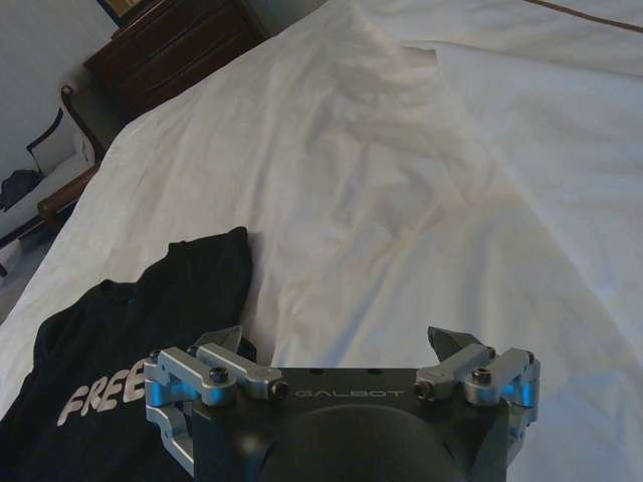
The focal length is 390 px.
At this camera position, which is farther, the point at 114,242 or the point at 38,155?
the point at 38,155

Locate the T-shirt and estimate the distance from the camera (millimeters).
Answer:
(131,342), 553 millimeters

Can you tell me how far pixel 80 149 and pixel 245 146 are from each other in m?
2.785

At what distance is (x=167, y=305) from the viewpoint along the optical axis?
56.5cm

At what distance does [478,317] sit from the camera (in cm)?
31.5

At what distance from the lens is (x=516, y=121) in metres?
0.367

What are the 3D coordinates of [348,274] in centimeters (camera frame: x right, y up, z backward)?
(3.3, -3.3, -42.6)

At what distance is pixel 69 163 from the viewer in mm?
3215

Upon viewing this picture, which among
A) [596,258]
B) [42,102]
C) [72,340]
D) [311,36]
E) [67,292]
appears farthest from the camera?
[42,102]

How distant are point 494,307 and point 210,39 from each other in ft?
9.631

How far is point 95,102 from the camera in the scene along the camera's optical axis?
2.867 metres

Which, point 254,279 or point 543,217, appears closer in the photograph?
point 543,217

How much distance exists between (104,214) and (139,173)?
5.55 inches

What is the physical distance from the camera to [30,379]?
1.850 ft

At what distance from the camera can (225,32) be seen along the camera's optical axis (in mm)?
2679

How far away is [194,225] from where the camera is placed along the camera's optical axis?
69.2cm

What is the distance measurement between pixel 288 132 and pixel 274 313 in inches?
15.02

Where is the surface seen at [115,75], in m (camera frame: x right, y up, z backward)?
(-1.439, 1.203, -2.773)
